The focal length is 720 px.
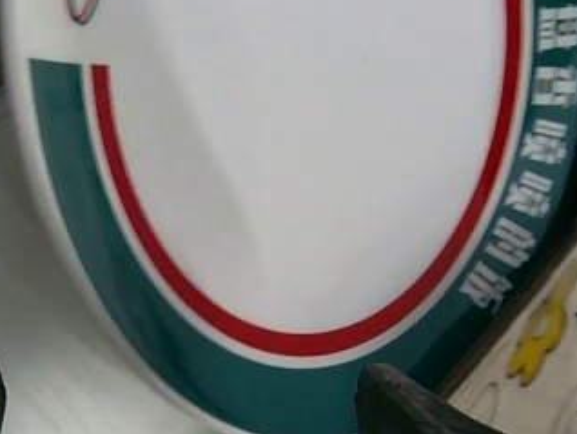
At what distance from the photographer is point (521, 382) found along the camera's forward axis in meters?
0.262

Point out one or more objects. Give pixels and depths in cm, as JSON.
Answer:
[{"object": "floral square", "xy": [503, 400], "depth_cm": 25.4}]

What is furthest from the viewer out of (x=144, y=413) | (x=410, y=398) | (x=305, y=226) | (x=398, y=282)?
(x=398, y=282)

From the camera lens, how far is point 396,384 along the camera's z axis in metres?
0.126

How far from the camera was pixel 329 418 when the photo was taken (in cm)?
18.7

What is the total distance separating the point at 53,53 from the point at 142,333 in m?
0.056

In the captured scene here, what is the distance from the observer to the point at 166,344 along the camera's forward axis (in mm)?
149

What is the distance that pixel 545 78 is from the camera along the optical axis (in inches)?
9.89

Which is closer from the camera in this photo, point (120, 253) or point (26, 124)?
point (26, 124)

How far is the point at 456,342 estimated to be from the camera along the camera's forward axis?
22.9 cm

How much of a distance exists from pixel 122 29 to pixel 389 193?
0.338 ft

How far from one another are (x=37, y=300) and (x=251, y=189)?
0.205 ft

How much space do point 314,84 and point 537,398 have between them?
16.0cm

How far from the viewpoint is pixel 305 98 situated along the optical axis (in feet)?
0.633

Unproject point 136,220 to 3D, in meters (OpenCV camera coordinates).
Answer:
(-0.033, 0.001, 0.153)

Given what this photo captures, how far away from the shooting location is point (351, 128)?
8.13 inches

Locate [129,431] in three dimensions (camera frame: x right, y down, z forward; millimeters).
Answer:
(-39, 53, 168)

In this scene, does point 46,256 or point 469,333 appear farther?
point 469,333
